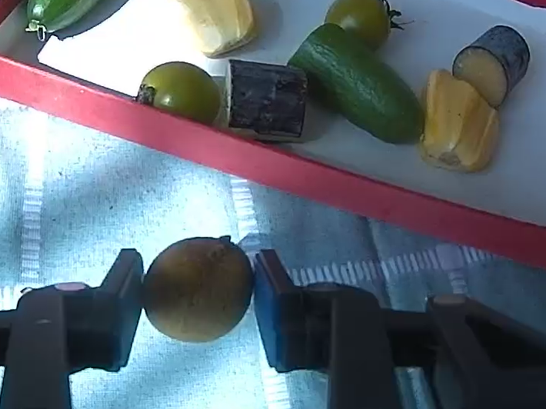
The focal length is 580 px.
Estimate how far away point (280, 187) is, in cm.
24.4
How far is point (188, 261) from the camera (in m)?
0.14
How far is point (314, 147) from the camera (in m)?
0.26
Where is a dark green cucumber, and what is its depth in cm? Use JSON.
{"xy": [362, 87], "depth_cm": 25.4}
